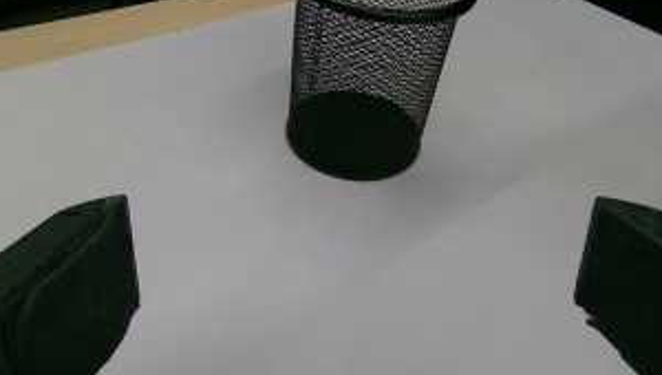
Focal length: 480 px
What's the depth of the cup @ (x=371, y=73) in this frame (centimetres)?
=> Around 22.9 centimetres
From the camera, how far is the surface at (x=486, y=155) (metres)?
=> Around 0.305 metres
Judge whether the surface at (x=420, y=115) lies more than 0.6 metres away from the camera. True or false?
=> False
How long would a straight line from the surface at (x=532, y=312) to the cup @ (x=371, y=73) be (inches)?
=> Around 5.3 inches
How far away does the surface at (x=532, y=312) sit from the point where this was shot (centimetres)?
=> Around 22.2 centimetres
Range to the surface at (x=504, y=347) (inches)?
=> Around 8.1 inches
